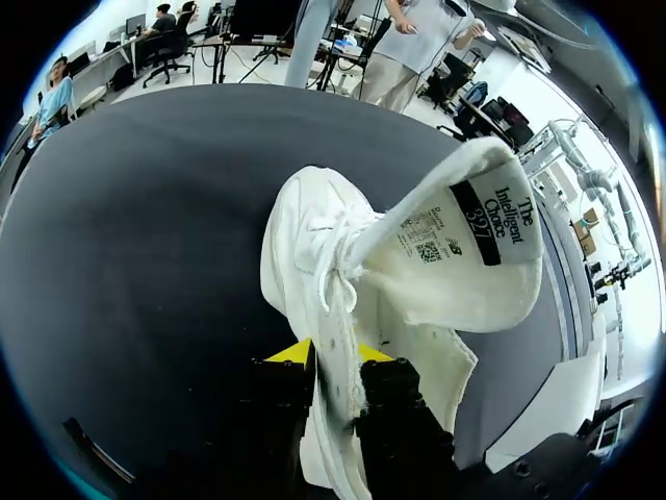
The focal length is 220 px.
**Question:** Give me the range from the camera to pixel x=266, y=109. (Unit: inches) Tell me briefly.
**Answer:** Pixel x=266, y=109 has a depth from the camera of 11.1 in.

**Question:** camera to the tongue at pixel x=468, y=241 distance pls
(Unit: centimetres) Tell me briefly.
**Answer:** The tongue at pixel x=468, y=241 is at a depth of 7.0 cm.

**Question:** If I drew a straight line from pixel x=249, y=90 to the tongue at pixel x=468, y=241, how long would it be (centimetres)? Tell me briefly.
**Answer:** Measured in 3D, the distance from pixel x=249, y=90 to the tongue at pixel x=468, y=241 is 42.9 cm.

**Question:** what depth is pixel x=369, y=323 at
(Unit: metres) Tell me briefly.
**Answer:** From the lens, pixel x=369, y=323 is about 0.139 m away.

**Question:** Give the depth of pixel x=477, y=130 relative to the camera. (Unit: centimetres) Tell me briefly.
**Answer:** From the lens, pixel x=477, y=130 is about 191.2 cm away.

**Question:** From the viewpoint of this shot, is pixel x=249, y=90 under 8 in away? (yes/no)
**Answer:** No

